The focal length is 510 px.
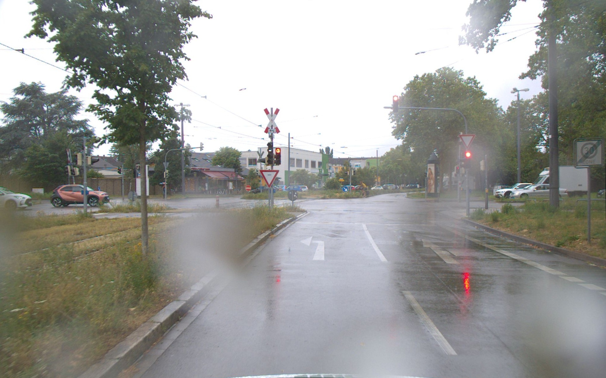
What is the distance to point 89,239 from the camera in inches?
548

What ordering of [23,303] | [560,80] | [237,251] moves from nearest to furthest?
[23,303], [237,251], [560,80]

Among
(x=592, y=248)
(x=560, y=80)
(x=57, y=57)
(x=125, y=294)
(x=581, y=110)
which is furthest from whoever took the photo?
(x=581, y=110)

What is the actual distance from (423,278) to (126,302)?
486 cm

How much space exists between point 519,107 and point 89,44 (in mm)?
55260

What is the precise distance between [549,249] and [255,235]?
7.79 metres

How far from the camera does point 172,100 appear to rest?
28.8 ft

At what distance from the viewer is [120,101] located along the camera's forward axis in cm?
822

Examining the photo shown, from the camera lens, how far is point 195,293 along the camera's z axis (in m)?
6.89

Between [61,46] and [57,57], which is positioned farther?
[57,57]

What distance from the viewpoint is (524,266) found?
33.4ft

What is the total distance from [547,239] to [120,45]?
11860mm

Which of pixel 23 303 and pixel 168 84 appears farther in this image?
pixel 168 84

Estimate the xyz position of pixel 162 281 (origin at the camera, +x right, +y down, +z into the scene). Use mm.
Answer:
(-2041, 1274, 7151)

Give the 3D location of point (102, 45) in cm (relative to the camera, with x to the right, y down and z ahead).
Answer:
(-294, -192, 730)

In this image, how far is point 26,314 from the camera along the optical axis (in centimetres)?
449

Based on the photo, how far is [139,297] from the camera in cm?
608

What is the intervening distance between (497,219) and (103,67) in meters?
16.2

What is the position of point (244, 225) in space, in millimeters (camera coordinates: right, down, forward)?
(-2029, 1197, 16309)

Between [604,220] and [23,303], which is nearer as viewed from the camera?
[23,303]

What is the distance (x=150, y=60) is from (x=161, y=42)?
1.66ft

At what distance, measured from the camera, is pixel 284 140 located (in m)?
26.1

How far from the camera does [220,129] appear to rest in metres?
20.9
